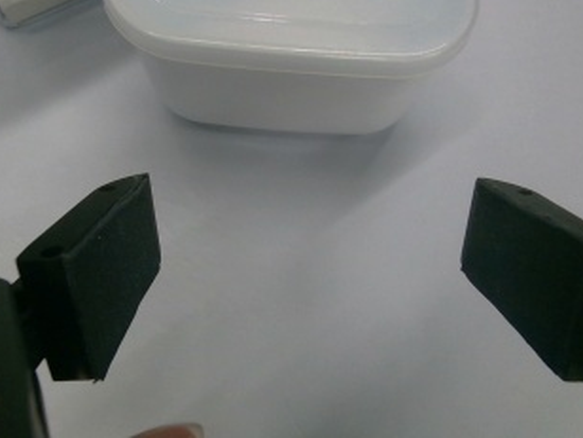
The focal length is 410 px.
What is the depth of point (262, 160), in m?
0.18
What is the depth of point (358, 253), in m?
0.17
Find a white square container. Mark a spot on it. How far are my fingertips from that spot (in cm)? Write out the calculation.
Where the fingertips would meet: at (302, 192), depth ≈ 10.8 cm
White square container: at (290, 61), depth ≈ 12.9 cm
Forward = object depth − fingertip depth = 12.9 − 10.8 = 2.1 cm
Right of the fingertips ≈ -0.3 cm
Down from the fingertips ≈ -4.2 cm
Distance = √(forward² + right² + down²) = √(2.1² + (-0.3)² + (-4.2)²) = 4.7 cm
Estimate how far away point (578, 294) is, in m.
0.07
